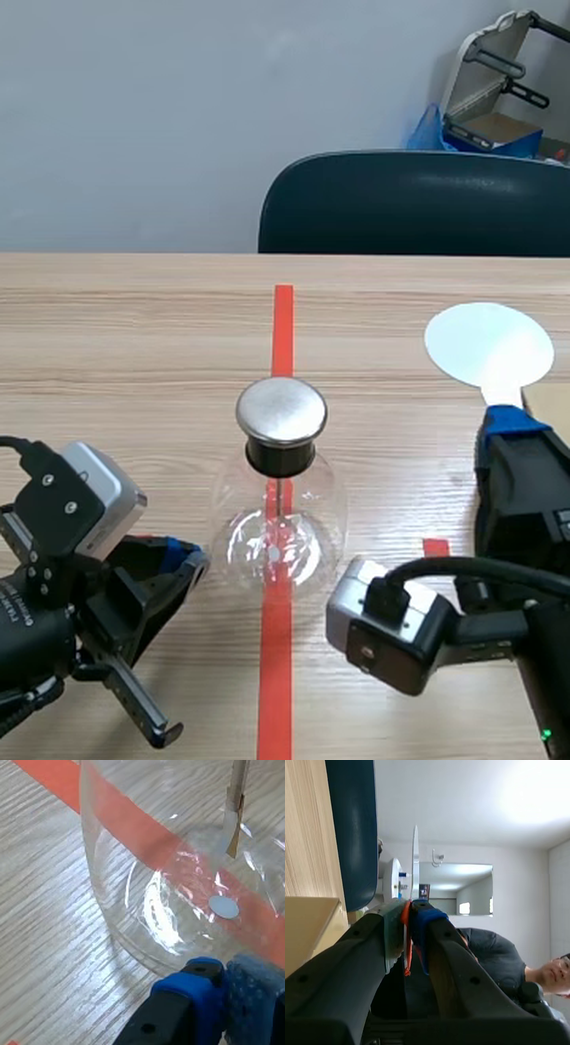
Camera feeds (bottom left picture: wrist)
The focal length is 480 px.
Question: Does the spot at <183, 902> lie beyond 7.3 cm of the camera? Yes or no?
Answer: yes

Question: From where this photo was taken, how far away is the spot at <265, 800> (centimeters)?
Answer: 21.3 cm

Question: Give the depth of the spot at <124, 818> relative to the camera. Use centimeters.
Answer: 20.7 cm

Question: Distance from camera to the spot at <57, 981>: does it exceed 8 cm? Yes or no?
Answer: yes

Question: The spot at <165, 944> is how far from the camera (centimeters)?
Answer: 17.3 cm

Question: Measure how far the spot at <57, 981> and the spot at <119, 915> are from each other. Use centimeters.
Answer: 3.4 cm

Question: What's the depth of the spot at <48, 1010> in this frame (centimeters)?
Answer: 16.6 cm

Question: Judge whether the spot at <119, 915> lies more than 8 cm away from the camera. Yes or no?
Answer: yes

